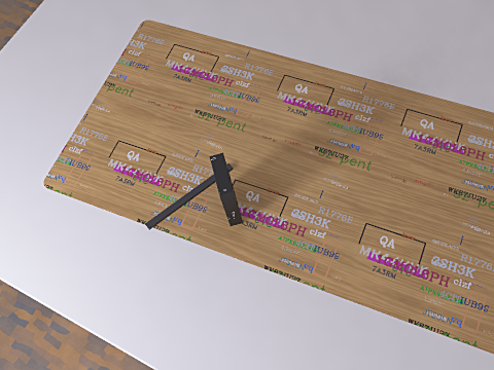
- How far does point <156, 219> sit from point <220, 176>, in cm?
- 13.6 cm.
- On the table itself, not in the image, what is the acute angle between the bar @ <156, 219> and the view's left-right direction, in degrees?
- 37°.
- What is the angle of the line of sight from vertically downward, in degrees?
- 27°.
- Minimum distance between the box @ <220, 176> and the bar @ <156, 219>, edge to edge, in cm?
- 1.5 cm.
